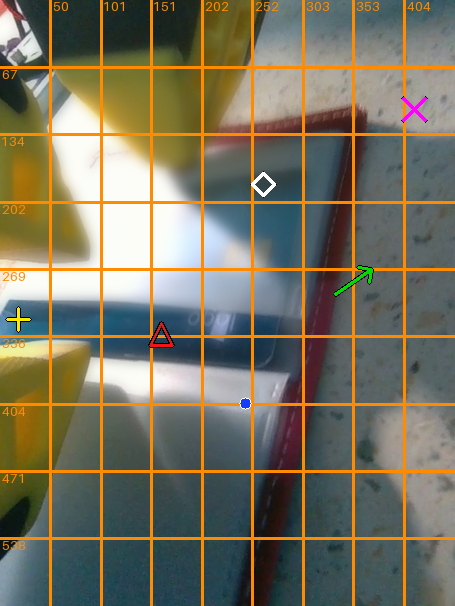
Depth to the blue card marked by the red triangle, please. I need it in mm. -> About 91 mm
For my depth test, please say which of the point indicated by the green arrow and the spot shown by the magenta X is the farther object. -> The spot shown by the magenta X
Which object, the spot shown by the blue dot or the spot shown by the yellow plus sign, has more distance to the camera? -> The spot shown by the yellow plus sign
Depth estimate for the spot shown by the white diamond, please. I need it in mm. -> About 106 mm
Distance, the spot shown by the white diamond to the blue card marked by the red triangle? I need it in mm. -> About 47 mm
